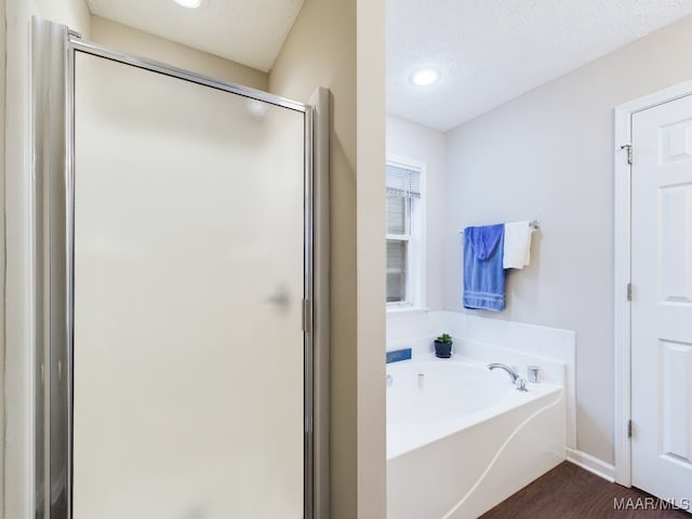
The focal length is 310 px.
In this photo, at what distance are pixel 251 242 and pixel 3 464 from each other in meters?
0.80

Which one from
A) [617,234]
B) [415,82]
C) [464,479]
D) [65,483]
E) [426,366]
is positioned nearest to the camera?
[65,483]

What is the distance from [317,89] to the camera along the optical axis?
47.9 inches

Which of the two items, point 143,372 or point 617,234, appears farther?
point 617,234

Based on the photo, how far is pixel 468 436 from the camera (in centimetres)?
147

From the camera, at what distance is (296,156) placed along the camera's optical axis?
1151 mm

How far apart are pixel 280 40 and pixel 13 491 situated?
2041mm

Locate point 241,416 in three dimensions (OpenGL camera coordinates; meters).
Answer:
(-0.36, -0.54, -1.05)

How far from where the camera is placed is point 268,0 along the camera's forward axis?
55.5 inches

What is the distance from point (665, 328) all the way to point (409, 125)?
2.12 meters

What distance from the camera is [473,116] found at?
8.35 feet

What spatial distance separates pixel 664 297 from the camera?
1.60 meters

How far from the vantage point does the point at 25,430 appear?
2.44 feet

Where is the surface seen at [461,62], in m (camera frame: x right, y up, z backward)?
(0.70, 1.20, -1.87)

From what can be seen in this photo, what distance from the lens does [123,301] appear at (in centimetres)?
88

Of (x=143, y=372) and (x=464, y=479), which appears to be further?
(x=464, y=479)

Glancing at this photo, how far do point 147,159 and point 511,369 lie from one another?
244 cm

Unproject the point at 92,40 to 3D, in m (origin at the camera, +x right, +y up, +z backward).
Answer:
(-1.25, 1.08, -1.52)

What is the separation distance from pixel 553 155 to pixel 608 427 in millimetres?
1709

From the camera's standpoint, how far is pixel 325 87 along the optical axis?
46.9 inches

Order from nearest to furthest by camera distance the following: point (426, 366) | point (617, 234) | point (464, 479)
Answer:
point (464, 479) < point (617, 234) < point (426, 366)

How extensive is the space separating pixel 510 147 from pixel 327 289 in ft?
6.52

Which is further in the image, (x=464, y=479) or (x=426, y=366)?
(x=426, y=366)
